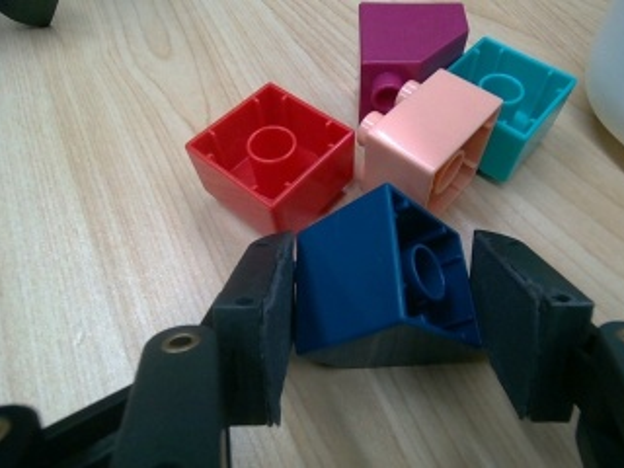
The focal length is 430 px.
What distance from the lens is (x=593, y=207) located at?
0.12 metres

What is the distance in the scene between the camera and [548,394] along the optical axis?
0.221 feet

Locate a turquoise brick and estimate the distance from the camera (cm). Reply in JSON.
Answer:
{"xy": [513, 106], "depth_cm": 11.4}

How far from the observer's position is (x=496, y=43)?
4.89 inches

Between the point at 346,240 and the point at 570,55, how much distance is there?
14.0cm

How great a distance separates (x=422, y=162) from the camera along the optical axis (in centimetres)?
9.3

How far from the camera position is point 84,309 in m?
0.12

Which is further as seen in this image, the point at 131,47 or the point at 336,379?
the point at 131,47

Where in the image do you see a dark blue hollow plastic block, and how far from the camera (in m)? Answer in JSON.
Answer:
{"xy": [385, 279], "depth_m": 0.069}

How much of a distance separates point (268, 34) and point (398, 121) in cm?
9.8

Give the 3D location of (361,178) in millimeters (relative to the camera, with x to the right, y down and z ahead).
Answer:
(15, -17, 129)

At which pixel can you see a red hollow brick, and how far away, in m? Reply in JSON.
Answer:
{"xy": [272, 155], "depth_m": 0.117}

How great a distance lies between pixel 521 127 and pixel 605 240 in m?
0.04

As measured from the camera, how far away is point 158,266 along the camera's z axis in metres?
0.12

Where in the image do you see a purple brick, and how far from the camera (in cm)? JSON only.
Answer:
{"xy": [408, 45], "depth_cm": 11.4}

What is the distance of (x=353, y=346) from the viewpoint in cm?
7.4

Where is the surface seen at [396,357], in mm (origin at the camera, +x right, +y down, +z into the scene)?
(18, 26, 89)

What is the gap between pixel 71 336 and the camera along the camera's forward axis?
0.365ft

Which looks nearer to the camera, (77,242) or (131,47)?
(77,242)

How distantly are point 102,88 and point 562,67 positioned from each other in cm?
17.1

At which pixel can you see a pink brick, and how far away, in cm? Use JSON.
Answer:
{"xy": [429, 141], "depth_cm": 9.6}

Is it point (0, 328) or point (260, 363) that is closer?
point (260, 363)
